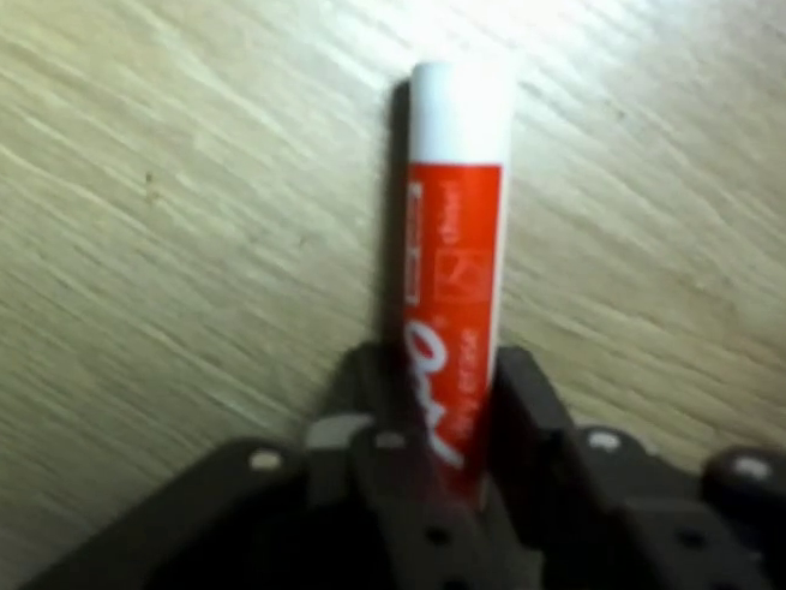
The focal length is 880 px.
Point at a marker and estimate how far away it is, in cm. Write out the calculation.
Position in the image: (461, 91)
Opposite edges: (405, 279), (499, 283)
Size in the image = √((499 - 405)² + (283 - 279)²) = 94 px
Actual size ≈ 1.6 cm
Distance = focal length × actual size / size in the image = 880 × 1.6 / 94 = 15.0 cm
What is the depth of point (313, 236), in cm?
17.9
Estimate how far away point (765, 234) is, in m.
0.175
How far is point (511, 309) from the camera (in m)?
0.180
